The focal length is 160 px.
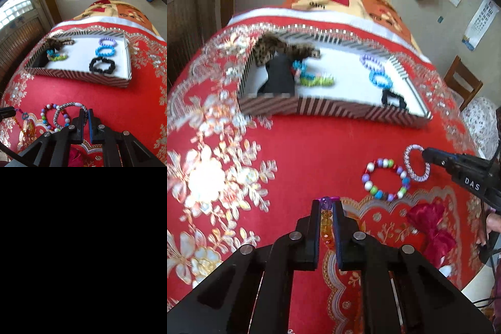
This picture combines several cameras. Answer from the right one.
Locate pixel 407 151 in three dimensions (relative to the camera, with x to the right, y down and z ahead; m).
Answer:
(0.122, -0.025, 0.244)

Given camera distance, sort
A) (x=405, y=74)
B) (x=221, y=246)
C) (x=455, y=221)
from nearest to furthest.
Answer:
(x=221, y=246), (x=455, y=221), (x=405, y=74)

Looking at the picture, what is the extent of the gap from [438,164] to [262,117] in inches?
9.63

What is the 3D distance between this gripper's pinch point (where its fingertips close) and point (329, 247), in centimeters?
5.8

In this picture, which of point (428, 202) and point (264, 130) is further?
point (428, 202)

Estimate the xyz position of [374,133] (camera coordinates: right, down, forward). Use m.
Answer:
(0.063, -0.051, 0.235)

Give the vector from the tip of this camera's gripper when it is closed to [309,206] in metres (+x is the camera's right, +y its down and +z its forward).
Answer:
(-0.019, 0.007, 0.037)

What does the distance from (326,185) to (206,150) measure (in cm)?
15.8

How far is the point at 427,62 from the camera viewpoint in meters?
0.435

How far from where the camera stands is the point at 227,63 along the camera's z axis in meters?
0.209

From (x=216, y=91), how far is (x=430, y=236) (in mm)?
397

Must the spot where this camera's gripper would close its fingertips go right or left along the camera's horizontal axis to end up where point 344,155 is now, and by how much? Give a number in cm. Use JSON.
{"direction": "right", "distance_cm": 2.1}

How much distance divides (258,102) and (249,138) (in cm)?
4.6

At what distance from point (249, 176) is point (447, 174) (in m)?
0.342

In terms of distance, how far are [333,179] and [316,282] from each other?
12.1cm

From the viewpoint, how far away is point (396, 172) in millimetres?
218

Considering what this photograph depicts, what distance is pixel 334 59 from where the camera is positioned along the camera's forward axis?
0.938 feet

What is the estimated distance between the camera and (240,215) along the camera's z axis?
0.460 ft

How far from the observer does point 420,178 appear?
233 mm

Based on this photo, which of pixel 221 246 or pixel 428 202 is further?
pixel 428 202

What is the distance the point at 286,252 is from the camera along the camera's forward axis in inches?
2.48

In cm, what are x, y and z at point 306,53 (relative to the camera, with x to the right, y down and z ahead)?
(-4.2, -18.4, 20.6)

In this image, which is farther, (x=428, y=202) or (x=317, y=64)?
(x=317, y=64)

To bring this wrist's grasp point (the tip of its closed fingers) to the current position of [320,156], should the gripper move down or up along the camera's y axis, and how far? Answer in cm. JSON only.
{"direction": "up", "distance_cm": 4.9}

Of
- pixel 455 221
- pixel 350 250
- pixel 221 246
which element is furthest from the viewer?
pixel 455 221

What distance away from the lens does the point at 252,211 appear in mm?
146

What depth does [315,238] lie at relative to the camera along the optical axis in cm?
7.7
